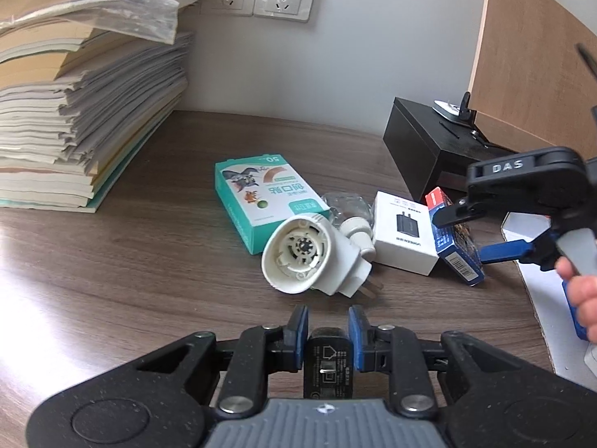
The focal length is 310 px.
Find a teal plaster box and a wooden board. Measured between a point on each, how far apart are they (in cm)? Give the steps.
Teal plaster box: at (263, 196), depth: about 24.7 cm
Wooden board: at (547, 56), depth: about 30.6 cm
Offset across the image: about 45.0 cm
Depth offset = 30.6 - 24.7 = 5.9 cm
Distance = sqrt(offset across the image^2 + depth offset^2) = sqrt(45.0^2 + 5.9^2) = 45.4 cm
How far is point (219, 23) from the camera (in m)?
0.361
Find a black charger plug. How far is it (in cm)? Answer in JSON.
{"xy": [327, 363], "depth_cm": 12.1}
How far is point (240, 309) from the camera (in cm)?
20.2
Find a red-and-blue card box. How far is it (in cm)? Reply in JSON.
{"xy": [462, 264], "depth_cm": 24.8}
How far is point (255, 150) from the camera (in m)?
0.372
